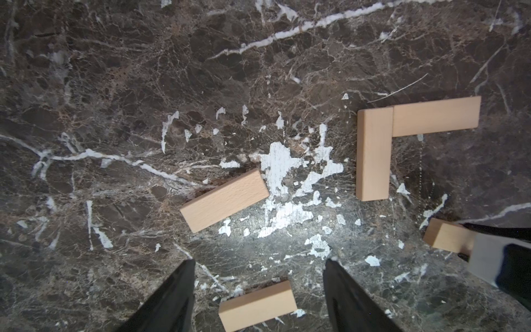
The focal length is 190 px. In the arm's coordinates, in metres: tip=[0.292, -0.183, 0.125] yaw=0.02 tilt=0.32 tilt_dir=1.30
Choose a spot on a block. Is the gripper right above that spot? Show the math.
Block: at (244, 190)
Spot straight below the gripper: (250, 202)
Offset right in the picture ≈ -0.007 m
Offset up in the picture ≈ 0.012 m
Picture right, in the arm's axes = (cos(yaw), sin(yaw)) = (cos(0.02), sin(0.02)) = (1.000, 0.020)
Picture up, in the arm's axes = (-sin(yaw), cos(yaw)) = (-0.020, 1.000)
Move = offset right × picture right + offset up × picture up = -0.007 × (1.000, 0.020) + 0.012 × (-0.020, 1.000) = (-0.007, 0.012) m
Goal = tip + move = (0.292, -0.183) + (-0.007, 0.012) = (0.285, -0.171) m
Distance to move = √((-0.007)² + 0.012²) = 0.014 m
Lined up (within 0.02 m)? 0.014 < 0.02, so yes
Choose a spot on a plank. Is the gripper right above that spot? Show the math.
Plank: at (375, 120)
Spot straight below the gripper: (250, 202)
Offset right in the picture ≈ 0.124 m
Offset up in the picture ≈ 0.078 m
Picture right, in the arm's axes = (cos(yaw), sin(yaw)) = (cos(0.02), sin(0.02)) = (1.000, 0.020)
Picture up, in the arm's axes = (-sin(yaw), cos(yaw)) = (-0.020, 1.000)
Move = offset right × picture right + offset up × picture up = 0.124 × (1.000, 0.020) + 0.078 × (-0.020, 1.000) = (0.122, 0.080) m
Goal = tip + move = (0.292, -0.183) + (0.122, 0.080) = (0.414, -0.103) m
Distance to move = √(0.122² + 0.080²) = 0.146 m
Lined up (within 0.02 m)? 0.146 ≥ 0.02, so no
